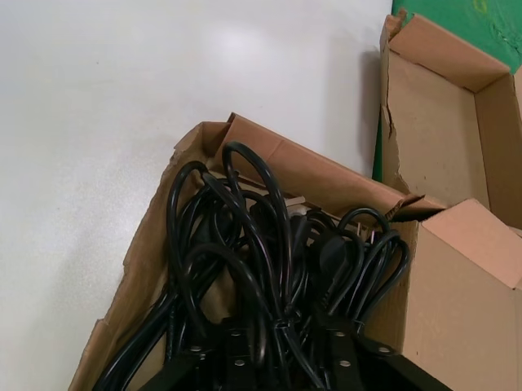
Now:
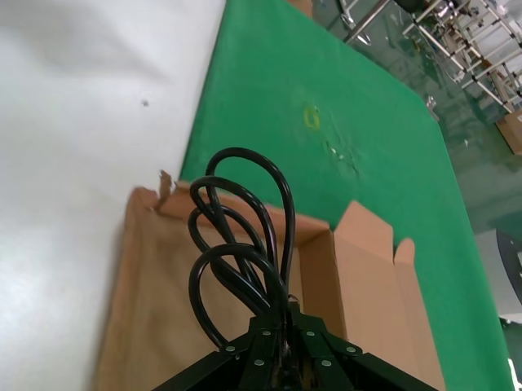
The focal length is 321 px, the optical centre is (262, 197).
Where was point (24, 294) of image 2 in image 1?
[321, 78]
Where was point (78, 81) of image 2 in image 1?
out of view
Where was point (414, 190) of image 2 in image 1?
out of view
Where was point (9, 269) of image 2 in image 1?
[312, 63]
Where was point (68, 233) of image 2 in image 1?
[335, 51]
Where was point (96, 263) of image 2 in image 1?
[352, 72]
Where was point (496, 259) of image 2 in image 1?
out of view
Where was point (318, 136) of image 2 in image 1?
[485, 19]
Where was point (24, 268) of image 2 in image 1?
[318, 64]
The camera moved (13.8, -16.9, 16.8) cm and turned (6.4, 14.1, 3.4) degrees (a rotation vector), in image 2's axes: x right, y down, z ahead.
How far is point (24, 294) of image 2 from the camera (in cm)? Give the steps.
Match in image 1: (321, 78)
Lens distortion: small
Corrected for the turn = (321, 78) rotated by (-6.4, -14.1, -3.4) degrees = (235, 118)
Disparity in x = 235 - 24 = 211 px
Pixels from centre = 235 - 262 = -27 px
Depth = (focal length · move right - pixels from centre · move ahead) / disparity = (321 · 13.8 - (-27) · 16.8) / 211 = (4429.8 - (-453.6)) / 211 = 4883.4 / 211 = 23.1 cm
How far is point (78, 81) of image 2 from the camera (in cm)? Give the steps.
Match in image 1: out of view, so can't triangulate
Estimated depth ≈ 32.1 cm
